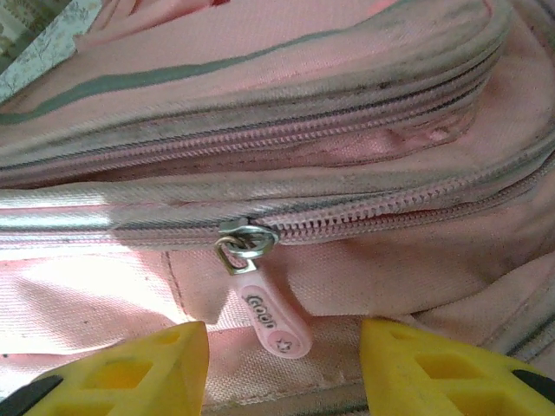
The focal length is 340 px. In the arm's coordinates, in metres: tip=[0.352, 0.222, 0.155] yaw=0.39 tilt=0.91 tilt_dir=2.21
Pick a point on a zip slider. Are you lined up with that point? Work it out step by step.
Zip slider: at (284, 334)
Spot straight below the gripper: (284, 336)
Error right in the picture ≈ 0.000 m
Error up in the picture ≈ 0.001 m
Picture right, in the arm's axes = (cos(yaw), sin(yaw)) = (cos(0.39), sin(0.39)) = (0.925, 0.380)
Picture up, in the arm's axes = (-sin(yaw), cos(yaw)) = (-0.380, 0.925)
Move = error right × picture right + error up × picture up = 0.000 × (0.925, 0.380) + 0.001 × (-0.380, 0.925) = (0.000, 0.001) m
Goal = tip + move = (0.352, 0.222) + (0.000, 0.001) = (0.352, 0.223) m
Length of the move = √(0.000² + 0.001²) = 0.001 m
Lined up (within 0.02 m)? 0.001 < 0.02, so yes
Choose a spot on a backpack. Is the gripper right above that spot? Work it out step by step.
Backpack: at (178, 216)
Spot straight below the gripper: (284, 336)
Error right in the picture ≈ -0.020 m
Error up in the picture ≈ 0.029 m
Picture right, in the arm's axes = (cos(yaw), sin(yaw)) = (cos(0.39), sin(0.39)) = (0.925, 0.380)
Picture up, in the arm's axes = (-sin(yaw), cos(yaw)) = (-0.380, 0.925)
Move = error right × picture right + error up × picture up = -0.020 × (0.925, 0.380) + 0.029 × (-0.380, 0.925) = (-0.030, 0.019) m
Goal = tip + move = (0.352, 0.222) + (-0.030, 0.019) = (0.322, 0.241) m
Length of the move = √((-0.030)² + 0.019²) = 0.036 m
Lined up (within 0.02 m)? 0.036 ≥ 0.02, so no
